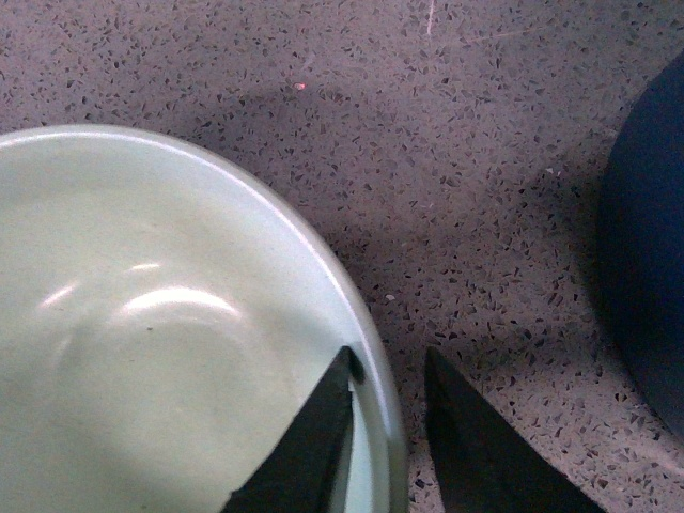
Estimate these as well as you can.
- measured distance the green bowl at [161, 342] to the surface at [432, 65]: 11.7 cm
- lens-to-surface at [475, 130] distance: 12.7 cm
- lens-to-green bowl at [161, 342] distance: 12.4 cm
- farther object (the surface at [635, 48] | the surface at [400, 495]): the surface at [635, 48]
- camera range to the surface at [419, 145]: 12.8 cm
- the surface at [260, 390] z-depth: 11.9 cm
